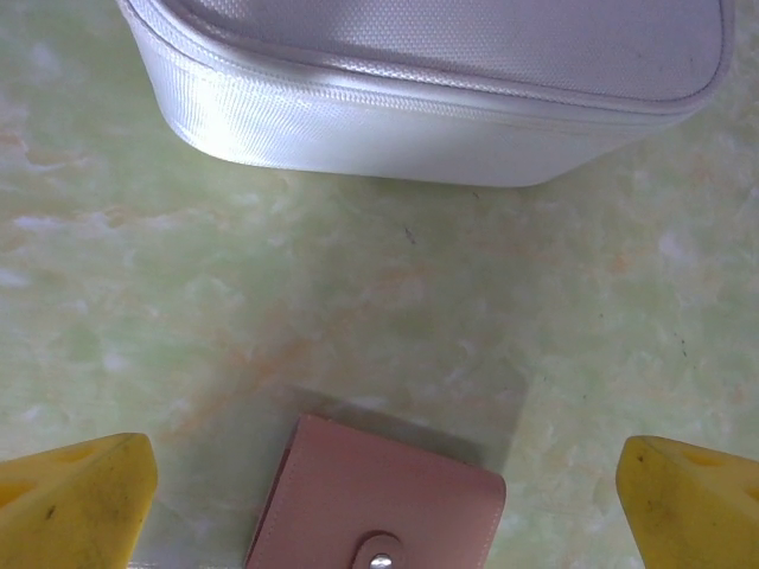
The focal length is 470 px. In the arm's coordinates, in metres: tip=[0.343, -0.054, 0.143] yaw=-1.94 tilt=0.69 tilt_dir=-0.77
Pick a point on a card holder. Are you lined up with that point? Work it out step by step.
Card holder: at (377, 509)
Where the gripper would land if it went straight down: (301, 376)
Error right in the picture ≈ 0.032 m
Error up in the picture ≈ -0.057 m
Picture right, in the arm's axes = (cos(yaw), sin(yaw)) = (cos(-1.94), sin(-1.94)) = (-0.361, -0.933)
Picture up, in the arm's axes = (-sin(yaw), cos(yaw)) = (0.933, -0.361)
Move = error right × picture right + error up × picture up = 0.032 × (-0.361, -0.933) + (-0.057) × (0.933, -0.361) = (-0.065, -0.009) m
New position = tip + move = (0.343, -0.054) + (-0.065, -0.009) = (0.278, -0.063) m
Length of the move = √((-0.065)² + (-0.009)²) = 0.066 m
Lined up (within 0.02 m)? 0.066 ≥ 0.02, so no
